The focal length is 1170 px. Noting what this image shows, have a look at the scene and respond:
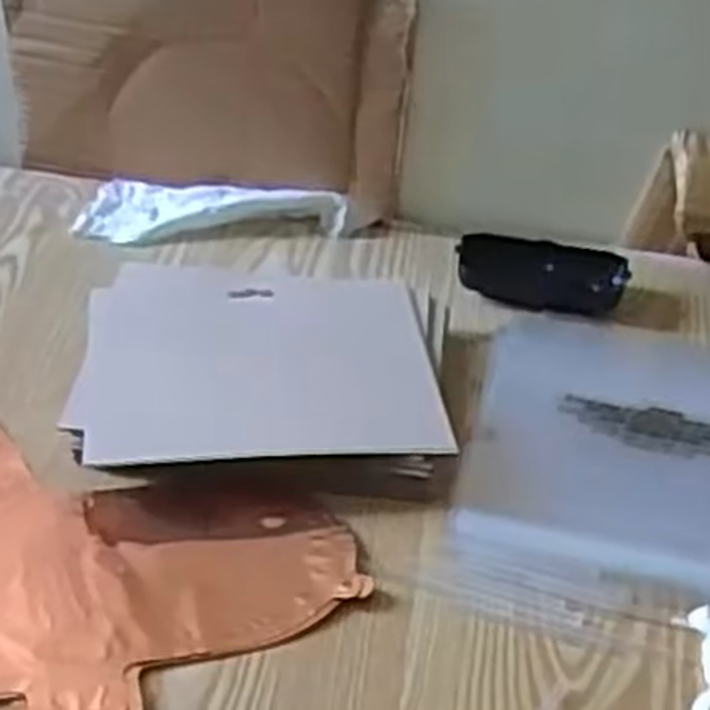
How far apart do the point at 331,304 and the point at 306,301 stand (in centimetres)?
1.6

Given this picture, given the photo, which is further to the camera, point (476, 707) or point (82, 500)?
point (82, 500)

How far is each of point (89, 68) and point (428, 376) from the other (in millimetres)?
371

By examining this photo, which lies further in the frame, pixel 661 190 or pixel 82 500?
pixel 661 190

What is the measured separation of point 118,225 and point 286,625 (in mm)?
402

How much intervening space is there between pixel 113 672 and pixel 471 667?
6.44 inches

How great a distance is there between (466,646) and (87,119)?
0.526 m

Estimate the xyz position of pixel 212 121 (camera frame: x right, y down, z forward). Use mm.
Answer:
(-104, -168, 872)

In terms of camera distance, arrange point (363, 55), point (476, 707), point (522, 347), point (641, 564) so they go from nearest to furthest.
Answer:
1. point (476, 707)
2. point (641, 564)
3. point (522, 347)
4. point (363, 55)

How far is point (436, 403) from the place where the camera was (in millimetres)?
656

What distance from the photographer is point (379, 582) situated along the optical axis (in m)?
0.569

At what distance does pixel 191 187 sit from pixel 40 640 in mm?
441

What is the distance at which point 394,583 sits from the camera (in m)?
0.569

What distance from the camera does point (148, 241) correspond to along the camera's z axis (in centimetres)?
84.0

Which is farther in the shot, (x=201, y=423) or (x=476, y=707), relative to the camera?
(x=201, y=423)

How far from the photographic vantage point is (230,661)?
20.59 inches

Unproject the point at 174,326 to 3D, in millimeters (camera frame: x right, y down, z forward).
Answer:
(-108, -16, 700)

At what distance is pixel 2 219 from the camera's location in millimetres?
849

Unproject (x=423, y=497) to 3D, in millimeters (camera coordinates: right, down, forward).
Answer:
(36, 76, 621)

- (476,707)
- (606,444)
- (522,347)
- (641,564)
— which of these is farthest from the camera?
(522,347)

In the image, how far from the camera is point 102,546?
22.87 inches

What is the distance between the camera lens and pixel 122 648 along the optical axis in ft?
1.713

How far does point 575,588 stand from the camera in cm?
56.9
